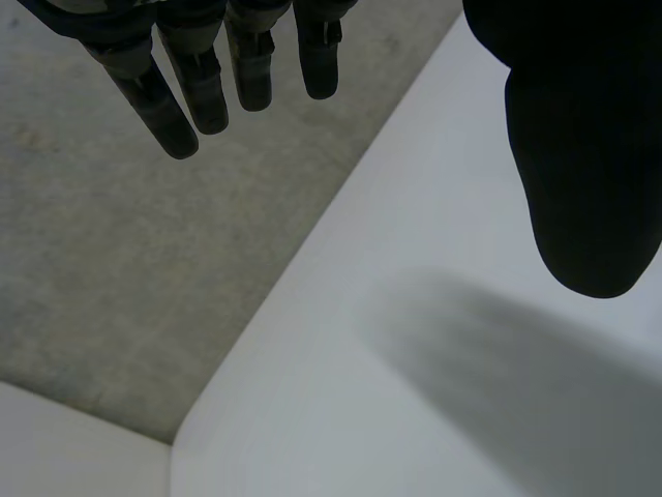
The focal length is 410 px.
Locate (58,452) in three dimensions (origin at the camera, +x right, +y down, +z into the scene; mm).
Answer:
(-356, 262, 523)

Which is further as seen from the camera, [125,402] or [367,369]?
[125,402]

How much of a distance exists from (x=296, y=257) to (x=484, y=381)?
468 mm

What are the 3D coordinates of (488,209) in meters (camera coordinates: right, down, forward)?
(0.132, -0.036, 0.342)

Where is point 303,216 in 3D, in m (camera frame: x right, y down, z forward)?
(-0.049, -0.060, 0.696)

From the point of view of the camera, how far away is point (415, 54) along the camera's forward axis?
708mm

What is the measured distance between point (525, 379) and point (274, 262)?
1.679ft

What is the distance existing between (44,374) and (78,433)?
108 mm

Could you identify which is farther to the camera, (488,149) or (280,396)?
(280,396)

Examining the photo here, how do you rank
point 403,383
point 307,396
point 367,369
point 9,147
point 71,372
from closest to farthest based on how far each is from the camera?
point 403,383 < point 367,369 < point 307,396 < point 9,147 < point 71,372

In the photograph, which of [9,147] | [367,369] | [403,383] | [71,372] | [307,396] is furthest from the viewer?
[71,372]

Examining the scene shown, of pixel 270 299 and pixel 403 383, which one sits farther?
pixel 270 299

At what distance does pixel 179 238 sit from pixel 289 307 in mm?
210

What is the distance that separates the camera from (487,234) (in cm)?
32.5

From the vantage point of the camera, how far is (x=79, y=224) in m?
0.58

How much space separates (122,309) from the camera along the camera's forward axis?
627 millimetres

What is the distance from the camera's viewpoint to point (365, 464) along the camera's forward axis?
0.953 feet

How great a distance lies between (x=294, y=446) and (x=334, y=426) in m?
0.06

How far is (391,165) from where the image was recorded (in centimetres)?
57.3

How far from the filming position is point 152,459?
0.62 meters

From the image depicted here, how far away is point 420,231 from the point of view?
411 mm

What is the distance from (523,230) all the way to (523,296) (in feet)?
0.19

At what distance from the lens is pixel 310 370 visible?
432mm
